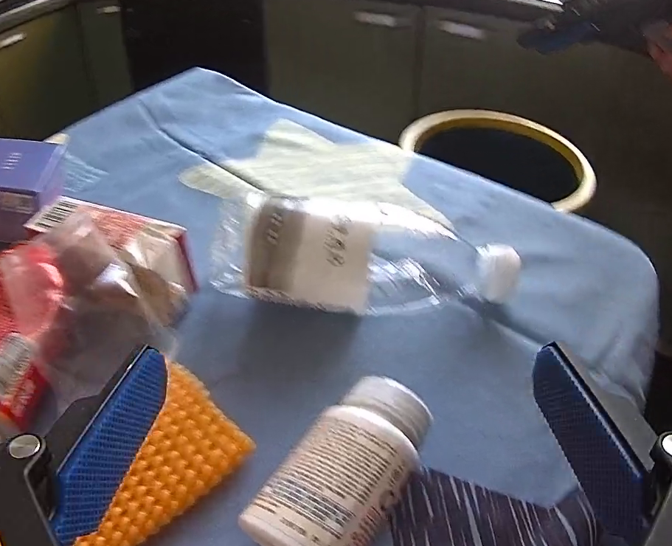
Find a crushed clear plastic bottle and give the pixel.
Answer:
[327, 264]

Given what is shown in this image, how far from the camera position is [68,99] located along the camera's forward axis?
1.387 metres

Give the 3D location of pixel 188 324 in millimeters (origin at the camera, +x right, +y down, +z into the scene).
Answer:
(-89, 32, 264)

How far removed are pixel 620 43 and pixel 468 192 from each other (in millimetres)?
577

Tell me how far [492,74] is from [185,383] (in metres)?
0.822

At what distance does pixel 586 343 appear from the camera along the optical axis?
244 mm

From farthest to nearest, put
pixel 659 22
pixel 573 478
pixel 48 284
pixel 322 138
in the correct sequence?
pixel 322 138, pixel 659 22, pixel 48 284, pixel 573 478

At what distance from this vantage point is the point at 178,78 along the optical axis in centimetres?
50.3

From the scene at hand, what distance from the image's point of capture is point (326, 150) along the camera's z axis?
1.352 ft

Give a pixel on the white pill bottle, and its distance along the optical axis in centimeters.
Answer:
[341, 485], 15.2 centimeters

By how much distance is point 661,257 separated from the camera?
82.0 centimetres

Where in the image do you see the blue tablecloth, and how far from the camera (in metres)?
(496, 353), 0.245 metres

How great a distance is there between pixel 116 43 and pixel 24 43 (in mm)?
354

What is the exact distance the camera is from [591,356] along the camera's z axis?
236mm

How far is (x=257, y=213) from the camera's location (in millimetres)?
245

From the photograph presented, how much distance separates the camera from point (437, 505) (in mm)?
184

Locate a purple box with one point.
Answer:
[13, 187]

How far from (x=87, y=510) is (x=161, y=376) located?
0.146 feet

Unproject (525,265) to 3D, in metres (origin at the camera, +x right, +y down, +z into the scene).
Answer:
(0.131, -0.003, 0.296)

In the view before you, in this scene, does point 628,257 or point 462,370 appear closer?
point 462,370

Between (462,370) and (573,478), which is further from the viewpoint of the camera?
(462,370)
